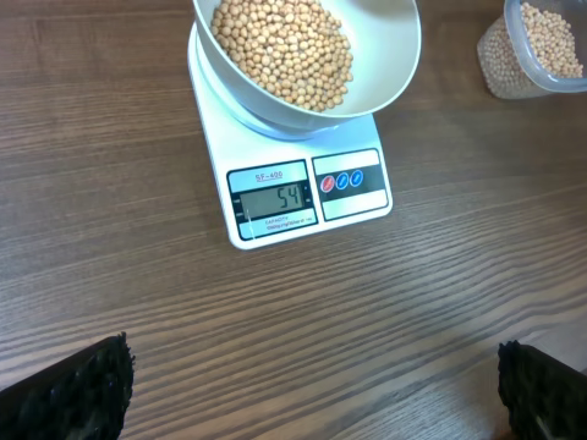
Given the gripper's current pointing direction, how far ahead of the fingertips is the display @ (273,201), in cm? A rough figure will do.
22 cm
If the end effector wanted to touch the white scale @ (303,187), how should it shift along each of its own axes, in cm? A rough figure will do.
left 2 cm; down 5 cm; forward 24 cm
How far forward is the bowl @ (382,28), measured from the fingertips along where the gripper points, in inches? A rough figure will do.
11 in
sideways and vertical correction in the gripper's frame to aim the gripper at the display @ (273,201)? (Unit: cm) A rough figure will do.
left 4 cm; down 5 cm
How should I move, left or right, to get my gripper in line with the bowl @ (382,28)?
right
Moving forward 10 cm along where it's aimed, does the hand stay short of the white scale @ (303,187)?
yes
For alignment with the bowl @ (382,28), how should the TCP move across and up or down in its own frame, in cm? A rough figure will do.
right 5 cm; up 7 cm
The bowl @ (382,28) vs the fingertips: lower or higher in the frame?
higher
